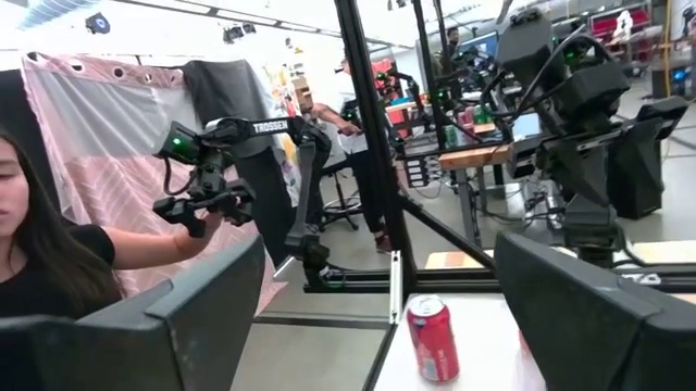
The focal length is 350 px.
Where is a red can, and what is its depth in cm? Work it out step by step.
Pixel: (429, 320)
Edge pixels: (413, 342), (453, 335)
Size in the image = sqrt((453 - 413)**2 + (342 - 335)**2) = 41 px
Real size ~ 5.9 cm
Distance = focal length * real size / size in the image = 350 * 5.9 / 41 = 50.4 cm
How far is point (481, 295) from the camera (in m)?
0.720
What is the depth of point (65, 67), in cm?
181.2
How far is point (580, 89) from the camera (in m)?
0.365
